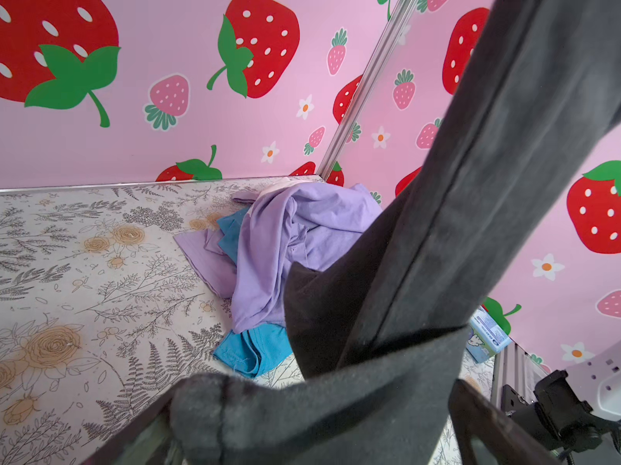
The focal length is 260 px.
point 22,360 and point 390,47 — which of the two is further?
point 390,47

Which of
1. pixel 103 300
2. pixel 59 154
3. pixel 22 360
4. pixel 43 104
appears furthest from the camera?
pixel 59 154

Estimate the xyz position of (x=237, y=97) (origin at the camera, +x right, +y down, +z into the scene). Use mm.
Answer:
(-146, -252, 542)

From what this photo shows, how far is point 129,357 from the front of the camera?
29.7 centimetres

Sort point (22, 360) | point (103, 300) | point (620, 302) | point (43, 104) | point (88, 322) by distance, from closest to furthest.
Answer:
point (22, 360) → point (88, 322) → point (103, 300) → point (43, 104) → point (620, 302)

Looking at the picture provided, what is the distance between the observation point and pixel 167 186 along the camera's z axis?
1.751 feet

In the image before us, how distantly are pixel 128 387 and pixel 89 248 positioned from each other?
7.74 inches

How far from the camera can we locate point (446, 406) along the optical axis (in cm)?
9.1

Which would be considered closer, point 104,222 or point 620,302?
point 104,222

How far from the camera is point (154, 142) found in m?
0.48

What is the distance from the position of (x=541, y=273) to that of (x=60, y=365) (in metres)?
0.89

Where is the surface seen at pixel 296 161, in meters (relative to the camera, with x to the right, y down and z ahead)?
(-0.042, -0.201, 0.807)

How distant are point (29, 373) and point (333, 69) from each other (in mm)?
746

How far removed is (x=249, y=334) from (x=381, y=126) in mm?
683

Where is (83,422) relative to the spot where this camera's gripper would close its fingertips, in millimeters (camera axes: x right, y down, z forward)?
(-213, 110, 153)

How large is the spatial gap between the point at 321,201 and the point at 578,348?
735 mm

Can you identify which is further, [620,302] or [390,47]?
[390,47]

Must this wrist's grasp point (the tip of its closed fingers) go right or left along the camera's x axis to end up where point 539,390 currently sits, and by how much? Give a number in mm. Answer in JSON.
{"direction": "right", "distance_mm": 383}

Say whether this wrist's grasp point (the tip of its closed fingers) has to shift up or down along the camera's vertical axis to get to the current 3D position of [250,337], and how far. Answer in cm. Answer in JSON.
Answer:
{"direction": "down", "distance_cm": 7.8}

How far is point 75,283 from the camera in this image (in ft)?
1.08

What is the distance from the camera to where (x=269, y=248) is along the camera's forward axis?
1.258 feet

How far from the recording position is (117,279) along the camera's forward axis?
0.35m

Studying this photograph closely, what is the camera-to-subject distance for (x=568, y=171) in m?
0.06

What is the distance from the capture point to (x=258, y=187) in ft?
2.22

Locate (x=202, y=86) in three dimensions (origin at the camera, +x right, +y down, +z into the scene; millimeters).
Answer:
(-190, -240, 481)

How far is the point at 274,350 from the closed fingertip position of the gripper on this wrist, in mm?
286

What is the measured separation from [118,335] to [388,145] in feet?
2.49
